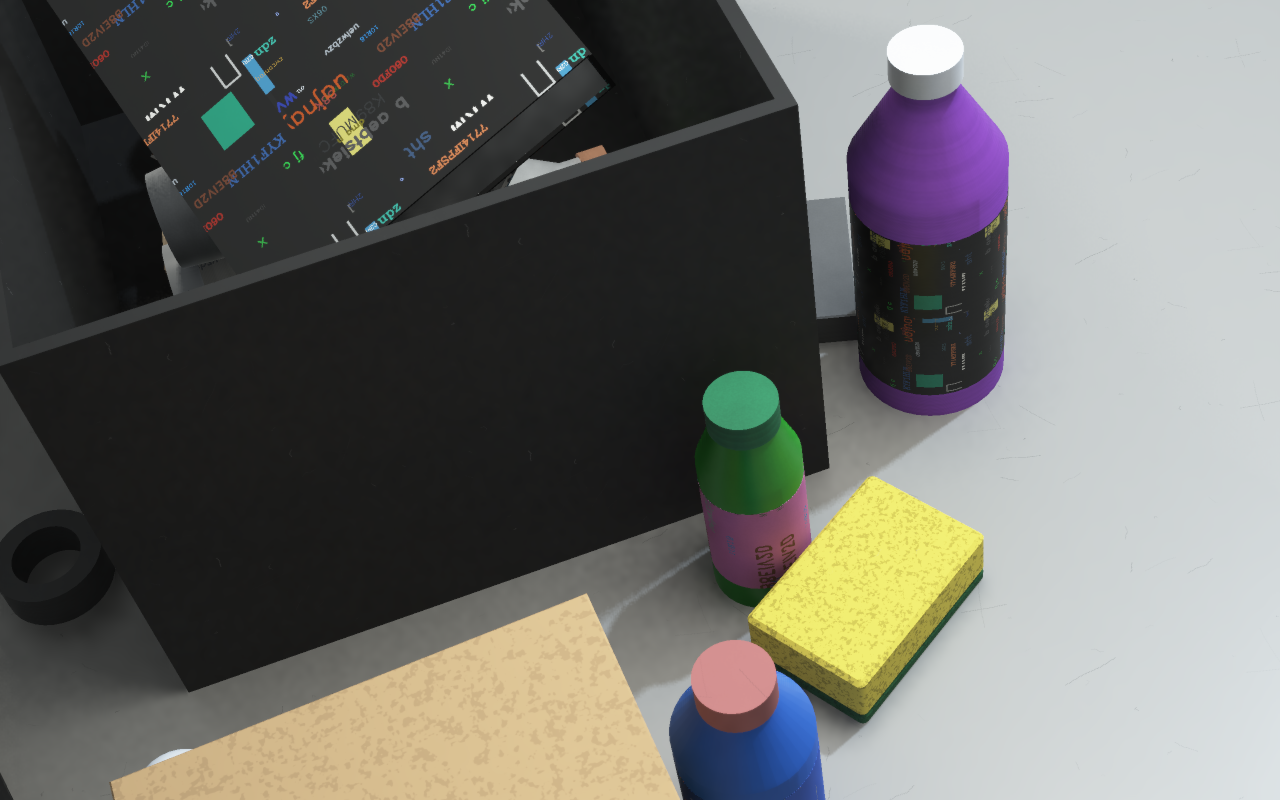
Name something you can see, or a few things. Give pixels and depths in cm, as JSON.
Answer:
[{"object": "bottle", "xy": [750, 486], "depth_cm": 77.1}]

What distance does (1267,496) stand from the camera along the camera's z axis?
838mm

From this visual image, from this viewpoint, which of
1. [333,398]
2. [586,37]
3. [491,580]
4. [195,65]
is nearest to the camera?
[333,398]

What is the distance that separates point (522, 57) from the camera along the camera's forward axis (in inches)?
29.71

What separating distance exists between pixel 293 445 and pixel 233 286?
8.9cm

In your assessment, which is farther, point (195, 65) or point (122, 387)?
point (195, 65)

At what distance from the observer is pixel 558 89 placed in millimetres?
757

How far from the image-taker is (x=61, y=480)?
0.932 m

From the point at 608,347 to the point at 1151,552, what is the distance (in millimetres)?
252

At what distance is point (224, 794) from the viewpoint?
2.287ft

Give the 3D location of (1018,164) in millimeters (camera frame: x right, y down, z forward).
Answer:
(192, -119, 984)

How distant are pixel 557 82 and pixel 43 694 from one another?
35.8 centimetres

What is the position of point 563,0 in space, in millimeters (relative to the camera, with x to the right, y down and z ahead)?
(-44, -228, 1109)

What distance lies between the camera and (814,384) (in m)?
0.831

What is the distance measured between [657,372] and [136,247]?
0.365 meters

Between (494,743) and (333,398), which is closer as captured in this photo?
(494,743)

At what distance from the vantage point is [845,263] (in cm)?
93.1

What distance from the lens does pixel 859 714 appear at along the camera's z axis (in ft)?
2.591
